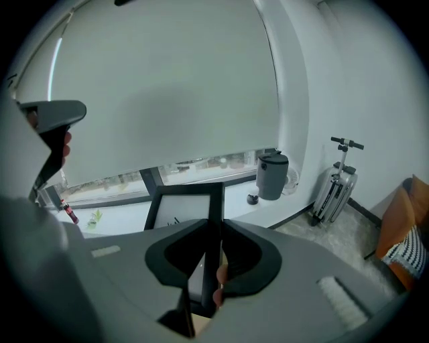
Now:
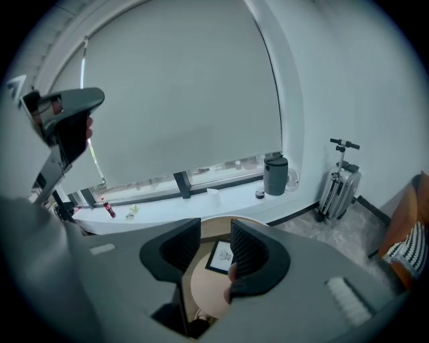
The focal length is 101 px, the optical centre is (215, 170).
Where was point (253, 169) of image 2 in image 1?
[240, 168]
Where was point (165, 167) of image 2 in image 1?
[129, 161]
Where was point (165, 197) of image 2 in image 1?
[133, 201]
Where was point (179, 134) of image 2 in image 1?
[148, 115]
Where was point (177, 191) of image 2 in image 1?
[147, 193]
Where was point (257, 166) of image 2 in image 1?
[245, 165]
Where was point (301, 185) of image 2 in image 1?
[300, 188]
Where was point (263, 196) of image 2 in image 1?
[256, 201]
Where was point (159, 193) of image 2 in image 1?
[126, 195]
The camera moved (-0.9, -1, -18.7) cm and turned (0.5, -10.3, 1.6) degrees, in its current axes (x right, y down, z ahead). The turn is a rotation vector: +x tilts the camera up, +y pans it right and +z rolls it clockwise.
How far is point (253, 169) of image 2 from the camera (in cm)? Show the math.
Same point in image 1: (240, 168)
Lens distortion: small
Corrected for the turn = (240, 168) rotated by (-0.5, 10.3, -1.6) degrees = (260, 168)
Disparity in x = 260 - 253 = 7 px, too small to triangulate
Depth by eye: about 105.1 cm
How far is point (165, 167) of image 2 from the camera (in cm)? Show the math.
Same point in image 1: (129, 161)
Lens distortion: too large to triangulate
Depth by eye: about 71.5 cm
